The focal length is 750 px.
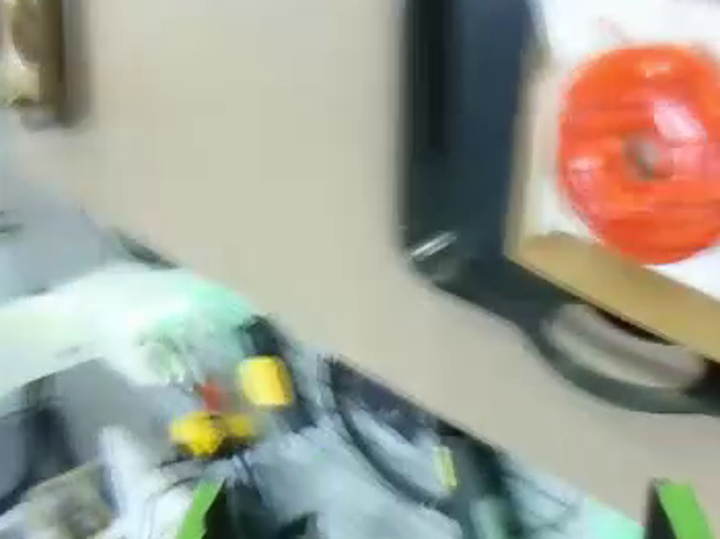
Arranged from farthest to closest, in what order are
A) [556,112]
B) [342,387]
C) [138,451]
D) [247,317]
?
[138,451], [247,317], [342,387], [556,112]

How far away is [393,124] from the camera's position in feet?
1.425

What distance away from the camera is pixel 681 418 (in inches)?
13.71

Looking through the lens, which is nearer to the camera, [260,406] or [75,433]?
[260,406]

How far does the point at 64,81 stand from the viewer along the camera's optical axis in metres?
0.782

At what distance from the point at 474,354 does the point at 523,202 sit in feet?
0.373

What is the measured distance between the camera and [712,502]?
0.343 metres

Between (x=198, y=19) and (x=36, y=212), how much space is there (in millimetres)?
3502

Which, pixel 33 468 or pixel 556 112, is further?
pixel 33 468

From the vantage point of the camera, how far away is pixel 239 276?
2.035 ft

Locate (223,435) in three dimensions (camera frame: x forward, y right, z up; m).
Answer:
(0.988, -0.188, -0.223)

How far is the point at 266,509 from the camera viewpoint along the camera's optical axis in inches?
40.85

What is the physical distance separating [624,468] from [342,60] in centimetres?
29.2

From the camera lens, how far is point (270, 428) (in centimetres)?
96.0

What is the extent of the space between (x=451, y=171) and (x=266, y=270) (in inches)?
8.75

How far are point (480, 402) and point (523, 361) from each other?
5.1 cm

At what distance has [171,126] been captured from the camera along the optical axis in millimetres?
631

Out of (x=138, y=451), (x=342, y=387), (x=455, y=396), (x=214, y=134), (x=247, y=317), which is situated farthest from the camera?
(x=138, y=451)

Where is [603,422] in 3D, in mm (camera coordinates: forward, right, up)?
(387, 132, -84)

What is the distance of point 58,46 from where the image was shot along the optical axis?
2.491 feet

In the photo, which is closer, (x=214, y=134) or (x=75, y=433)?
(x=214, y=134)

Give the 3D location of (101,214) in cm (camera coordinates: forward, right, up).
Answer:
(81.2, -29.3, 6.3)

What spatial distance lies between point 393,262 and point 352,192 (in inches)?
2.08
